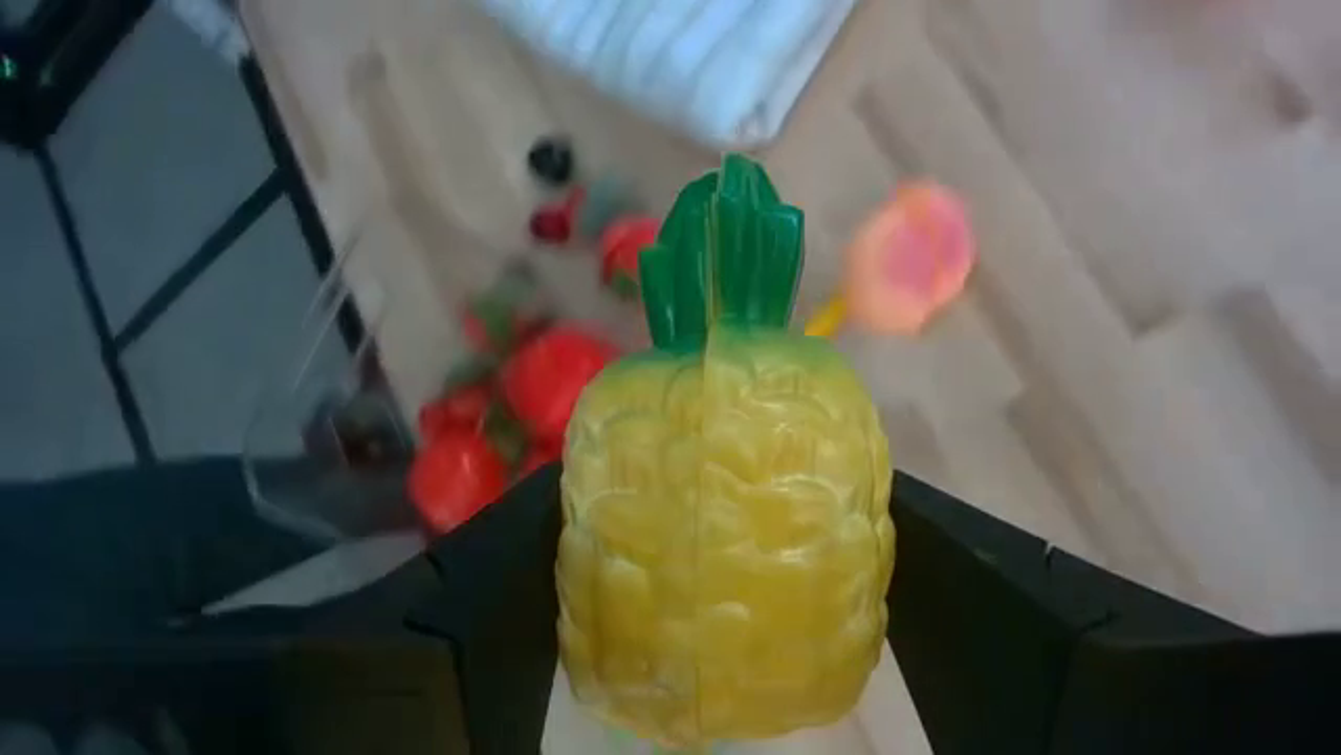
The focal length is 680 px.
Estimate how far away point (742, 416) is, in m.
0.09
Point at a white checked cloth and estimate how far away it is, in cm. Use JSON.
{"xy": [709, 61], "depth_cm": 30.8}
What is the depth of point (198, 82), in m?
0.53
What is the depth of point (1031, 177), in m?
0.29
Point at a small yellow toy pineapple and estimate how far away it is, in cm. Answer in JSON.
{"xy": [728, 542], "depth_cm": 8.2}
